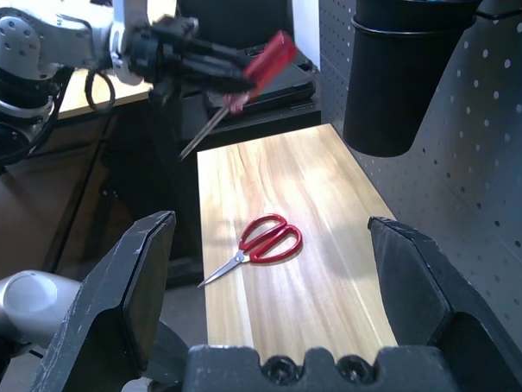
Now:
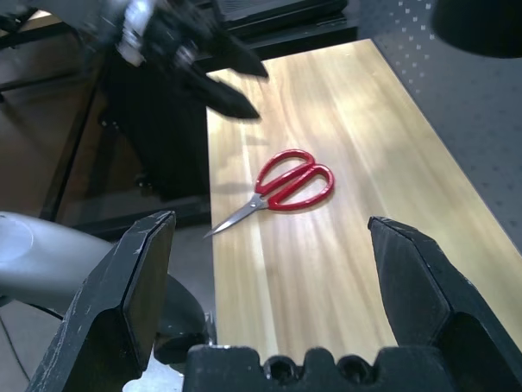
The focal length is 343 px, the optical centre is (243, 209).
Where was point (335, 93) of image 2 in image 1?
[302, 167]
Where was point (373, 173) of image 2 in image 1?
[332, 230]
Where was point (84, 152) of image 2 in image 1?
[81, 218]
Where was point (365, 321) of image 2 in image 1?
[327, 347]
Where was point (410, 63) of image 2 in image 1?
hidden
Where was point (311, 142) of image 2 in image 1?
[284, 208]
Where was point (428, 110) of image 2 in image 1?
[374, 180]
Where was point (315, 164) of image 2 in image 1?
[287, 225]
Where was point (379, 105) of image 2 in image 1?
[337, 177]
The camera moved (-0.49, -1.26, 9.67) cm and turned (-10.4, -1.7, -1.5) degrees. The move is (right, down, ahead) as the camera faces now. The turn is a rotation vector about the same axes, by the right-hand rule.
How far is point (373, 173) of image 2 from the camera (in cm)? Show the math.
Same point in image 1: (332, 230)
Lens distortion: small
Corrected for the turn = (332, 230) rotated by (10.4, 1.7, 1.5) degrees = (344, 170)
Parallax in x = 344 - 373 = -29 px
Pixels from centre = 344 - 243 = 101 px
Depth = (focal length * move right - pixels from centre * move ahead) / parallax = (343 * (-0.49) - 101 * 9.67) / (-29) = (-168.07 - 976.67) / (-29) = -1144.74 / (-29) = 39.5 cm
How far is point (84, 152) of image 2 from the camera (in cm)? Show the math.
Same point in image 1: (81, 218)
Lens distortion: small
Corrected for the turn = (81, 218) rotated by (10.4, 1.7, 1.5) degrees = (92, 151)
Parallax in x = 92 - 84 = 8 px, too small to triangulate
Depth by eye ~ 151.1 cm
